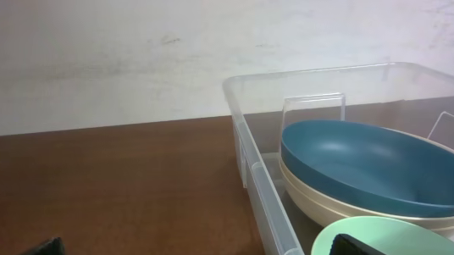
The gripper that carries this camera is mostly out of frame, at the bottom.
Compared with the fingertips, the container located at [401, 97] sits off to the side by 30 centimeters right.
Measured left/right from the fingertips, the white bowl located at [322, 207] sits 12 centimeters right.
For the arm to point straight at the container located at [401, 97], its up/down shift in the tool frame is 3 centimeters down.
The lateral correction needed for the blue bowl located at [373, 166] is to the right.
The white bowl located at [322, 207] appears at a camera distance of 27 centimeters.
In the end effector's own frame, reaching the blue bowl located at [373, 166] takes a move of 23 centimeters right, 11 centimeters down and 25 centimeters forward.
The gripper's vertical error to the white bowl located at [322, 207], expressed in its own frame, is 9 centimeters down.
